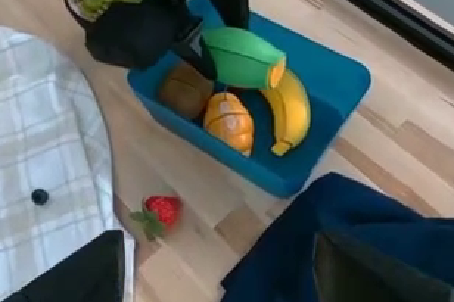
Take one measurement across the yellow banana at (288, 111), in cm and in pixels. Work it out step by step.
True size ≈ 3.5 cm
Endpoints: (271, 115), (310, 108)
Size in the image = √((310 - 271)² + (115 - 108)²) = 40 px
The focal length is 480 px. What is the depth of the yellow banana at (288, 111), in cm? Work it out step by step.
Distance from the camera = focal length × true size / size in the image = 480 × 3.5 / 40 = 42.0 cm
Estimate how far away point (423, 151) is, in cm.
43.5
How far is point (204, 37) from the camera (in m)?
0.402
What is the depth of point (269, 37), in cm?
45.0
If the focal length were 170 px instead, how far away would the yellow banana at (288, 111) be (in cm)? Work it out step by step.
Distance from the camera = focal length × true size / size in the image = 170 × 3.5 / 40 = 14.9 cm
